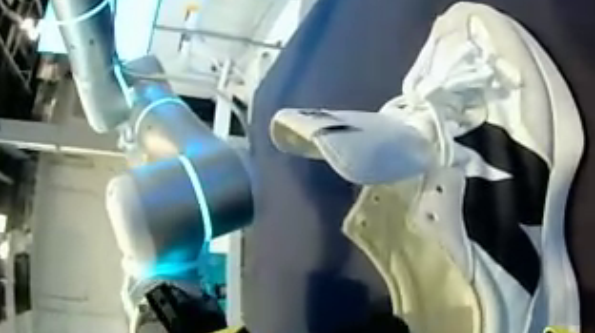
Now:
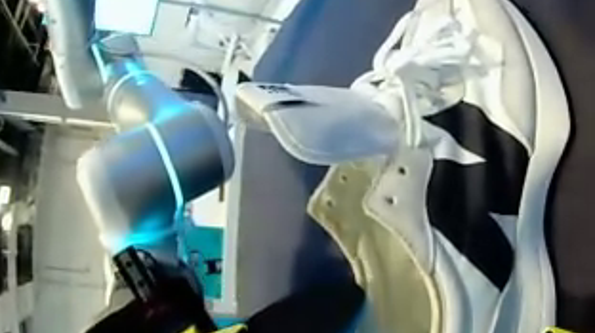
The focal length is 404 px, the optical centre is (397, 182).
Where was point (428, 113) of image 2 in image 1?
[457, 134]
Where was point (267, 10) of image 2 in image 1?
[259, 34]
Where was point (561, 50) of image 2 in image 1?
[572, 71]
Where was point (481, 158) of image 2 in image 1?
[508, 174]
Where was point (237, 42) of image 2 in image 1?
[230, 67]
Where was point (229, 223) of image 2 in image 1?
[232, 248]
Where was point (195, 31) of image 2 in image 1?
[188, 56]
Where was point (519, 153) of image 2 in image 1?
[540, 167]
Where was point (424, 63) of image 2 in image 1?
[450, 88]
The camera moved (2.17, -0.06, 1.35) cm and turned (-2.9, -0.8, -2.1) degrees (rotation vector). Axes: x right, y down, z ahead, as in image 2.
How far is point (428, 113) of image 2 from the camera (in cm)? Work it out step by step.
In image 1: (457, 134)
Lens distortion: small
Corrected for the turn = (457, 134) rotated by (2.9, 0.8, 2.1) degrees = (465, 115)
Disparity in x = 465 - 428 = 37 px
Pixels from centre = 465 - 397 = 68 px
Depth = (focal length * move right - pixels from centre * move ahead) / disparity = (404 * 2.17 - 68 * 1.35) / 37 = (876.68 - 91.8) / 37 = 784.88 / 37 = 21.2 cm
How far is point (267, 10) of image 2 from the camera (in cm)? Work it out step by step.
In image 1: (259, 34)
Lens distortion: too large to triangulate
Depth ≈ 395.4 cm
